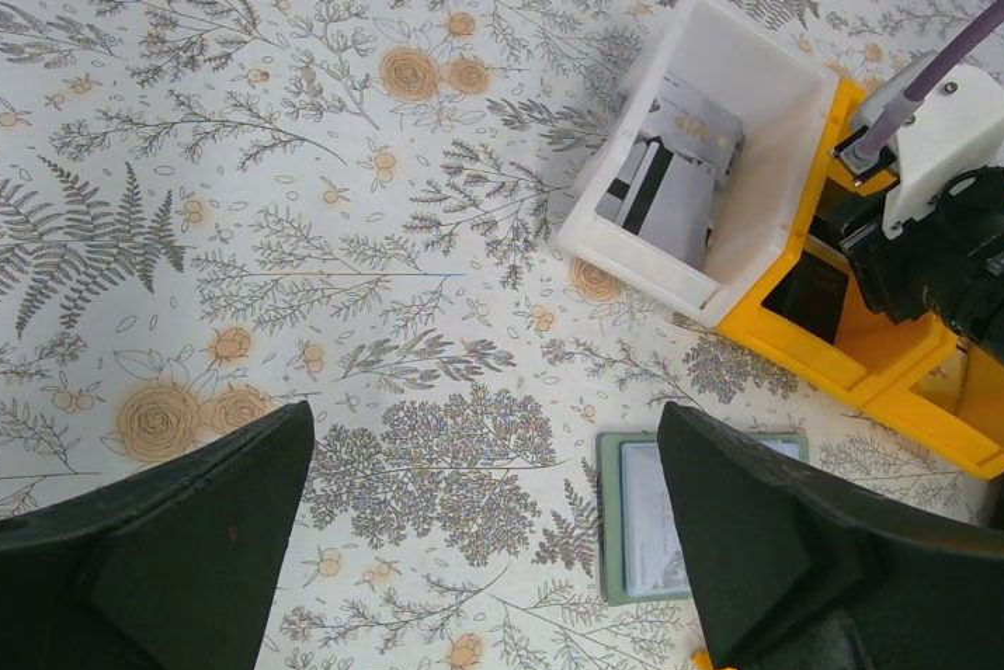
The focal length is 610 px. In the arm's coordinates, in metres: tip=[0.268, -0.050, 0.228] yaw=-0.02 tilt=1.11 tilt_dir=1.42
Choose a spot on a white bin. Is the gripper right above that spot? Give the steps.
White bin: pixel (716, 49)
Where the gripper would land: (397, 452)
Offset right in the image ≈ 0.203 m
Offset up in the image ≈ 0.278 m
Image right, in the arm's axes = (cos(yaw), sin(yaw)) = (cos(-0.02), sin(-0.02)) = (1.000, -0.020)
Image up, in the arm's axes = (-sin(yaw), cos(yaw)) = (0.020, 1.000)
Move = offset right × image right + offset up × image up = 0.203 × (1.000, -0.020) + 0.278 × (0.020, 1.000) = (0.209, 0.274) m
Target = tip + move = (0.268, -0.050) + (0.209, 0.274) = (0.477, 0.224) m
Length of the move = √(0.209² + 0.274²) = 0.345 m
Lined up (within 0.02 m)? 0.345 ≥ 0.02, so no
